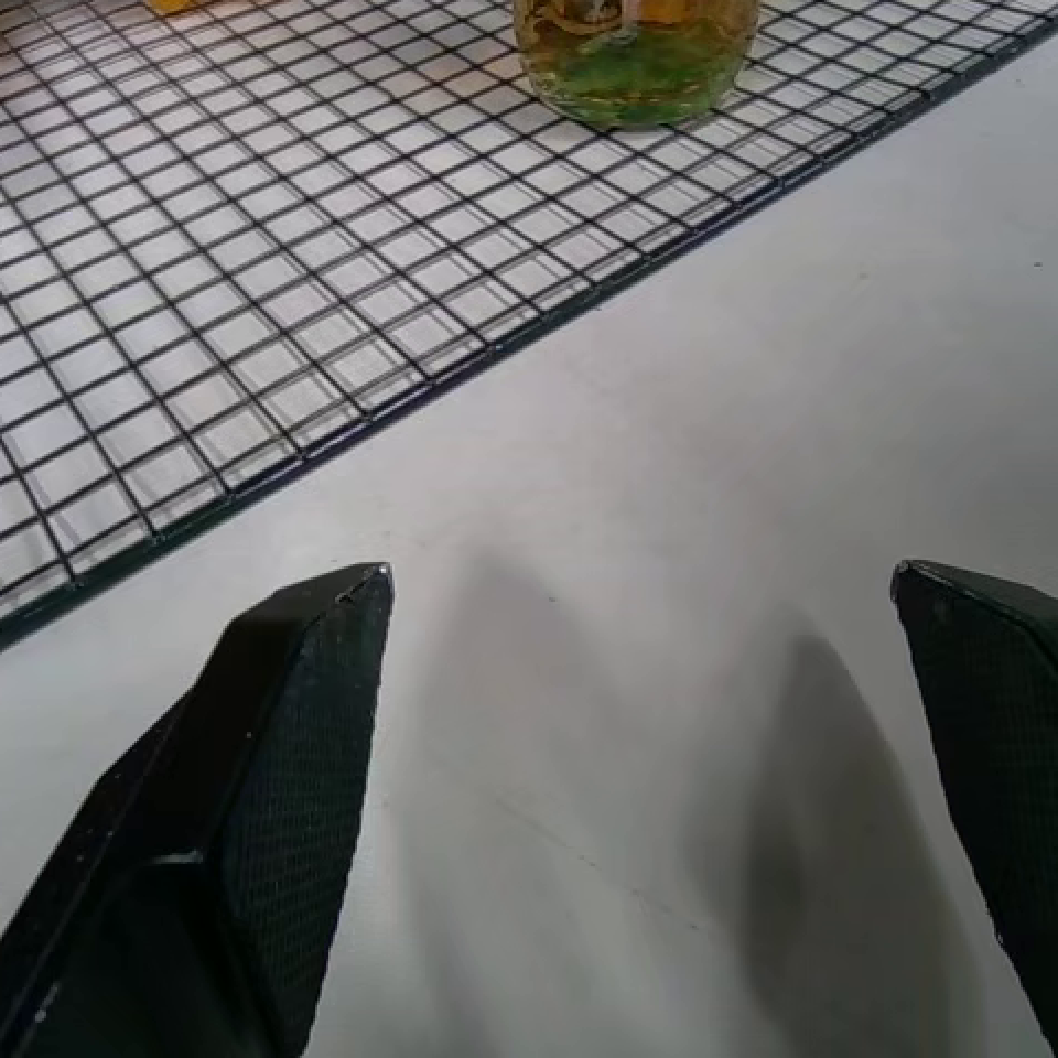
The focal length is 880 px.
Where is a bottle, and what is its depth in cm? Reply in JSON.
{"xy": [607, 60], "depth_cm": 18.5}
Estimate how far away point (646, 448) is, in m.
0.134
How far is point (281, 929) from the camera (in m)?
0.068
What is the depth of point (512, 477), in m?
0.132
